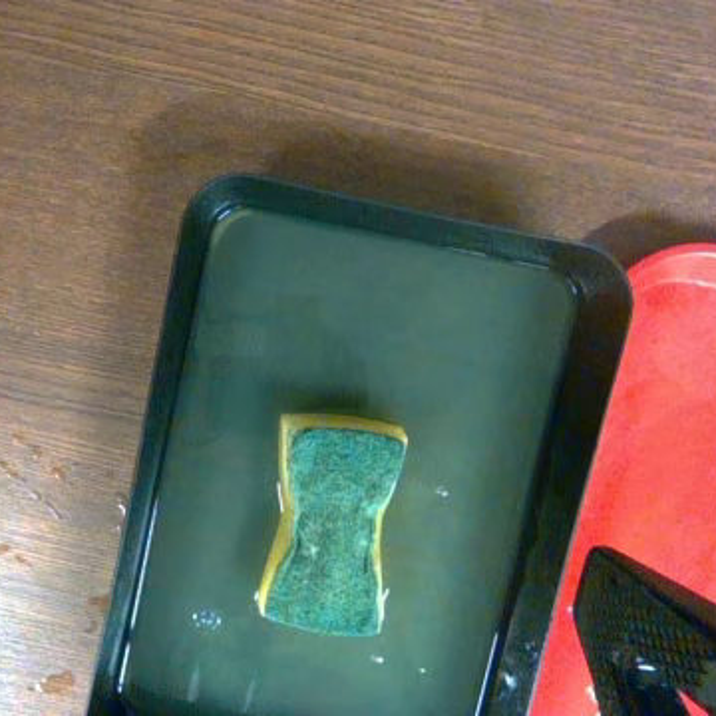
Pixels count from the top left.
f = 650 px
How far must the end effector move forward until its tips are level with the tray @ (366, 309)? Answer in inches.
Approximately 8.4 in.
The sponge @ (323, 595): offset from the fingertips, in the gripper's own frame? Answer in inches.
Right by 1.0 in, then down by 5.9 in, then forward by 5.6 in.
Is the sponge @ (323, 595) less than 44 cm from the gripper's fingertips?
Yes.
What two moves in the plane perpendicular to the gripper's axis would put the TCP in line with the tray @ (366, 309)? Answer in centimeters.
Right by 4.8 cm, then down by 4.1 cm.
